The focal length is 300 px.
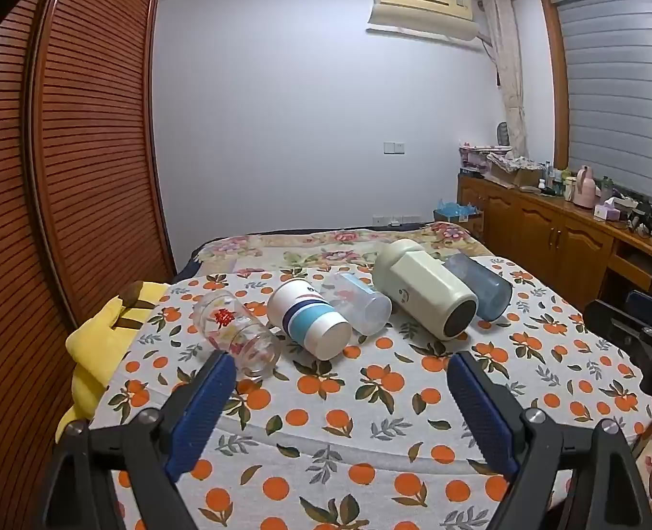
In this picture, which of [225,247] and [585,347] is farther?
[225,247]

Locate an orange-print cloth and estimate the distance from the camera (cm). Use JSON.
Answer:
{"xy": [345, 435], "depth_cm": 22.3}

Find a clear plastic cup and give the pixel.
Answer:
[360, 303]

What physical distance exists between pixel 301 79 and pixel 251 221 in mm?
1155

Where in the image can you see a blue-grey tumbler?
(480, 289)

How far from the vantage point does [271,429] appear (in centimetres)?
22.9

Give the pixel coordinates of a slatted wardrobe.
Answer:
(81, 147)

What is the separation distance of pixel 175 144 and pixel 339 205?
4.580 ft

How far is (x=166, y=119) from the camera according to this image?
5.991 feet

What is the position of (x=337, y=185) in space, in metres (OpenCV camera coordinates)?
(0.081, -0.610, 2.217)

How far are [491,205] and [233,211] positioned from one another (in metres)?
1.926

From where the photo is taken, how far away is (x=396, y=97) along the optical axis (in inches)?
77.71

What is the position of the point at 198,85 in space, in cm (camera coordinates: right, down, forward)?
(-96.4, -133.4, 176.4)

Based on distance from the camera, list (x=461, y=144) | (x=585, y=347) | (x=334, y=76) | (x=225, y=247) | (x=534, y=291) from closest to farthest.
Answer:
(x=585, y=347) → (x=534, y=291) → (x=225, y=247) → (x=334, y=76) → (x=461, y=144)

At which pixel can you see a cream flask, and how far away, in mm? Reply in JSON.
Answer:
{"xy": [425, 291], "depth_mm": 327}

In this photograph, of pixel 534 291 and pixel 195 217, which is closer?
pixel 534 291

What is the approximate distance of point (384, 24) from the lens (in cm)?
168.7

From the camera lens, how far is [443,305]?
0.304 m

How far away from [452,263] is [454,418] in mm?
235

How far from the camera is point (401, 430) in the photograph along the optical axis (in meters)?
0.223

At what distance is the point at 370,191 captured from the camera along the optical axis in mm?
2264

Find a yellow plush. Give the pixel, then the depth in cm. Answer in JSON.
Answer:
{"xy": [100, 339], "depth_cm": 43.2}

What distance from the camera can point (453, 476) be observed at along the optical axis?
0.564ft
